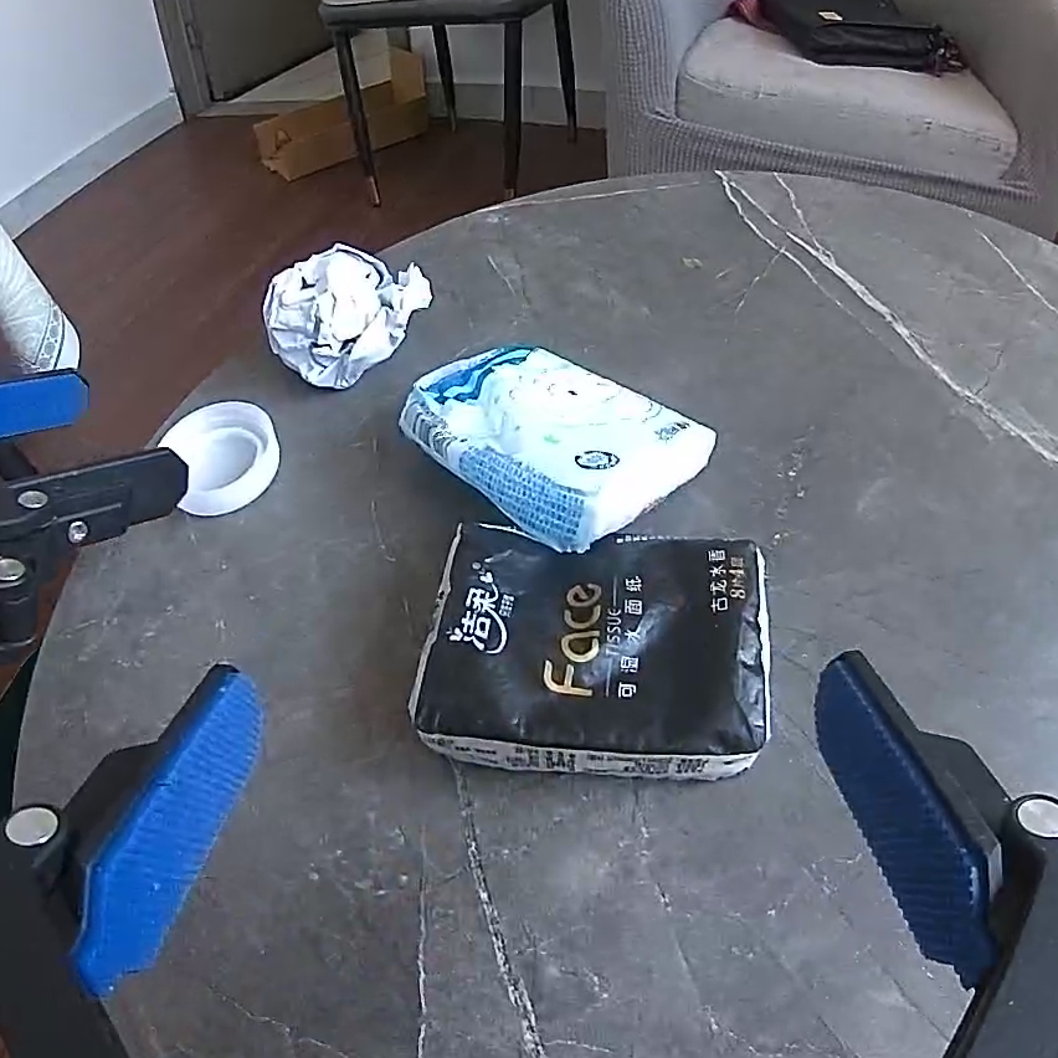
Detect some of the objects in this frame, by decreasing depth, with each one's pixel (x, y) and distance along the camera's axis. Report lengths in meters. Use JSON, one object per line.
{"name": "cardboard box", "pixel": [301, 143], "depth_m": 1.557}
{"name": "crumpled white paper", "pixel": [335, 314], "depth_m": 0.230}
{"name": "blue white wipes pack", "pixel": [570, 455], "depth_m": 0.183}
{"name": "black tissue pack", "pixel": [622, 656], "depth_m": 0.154}

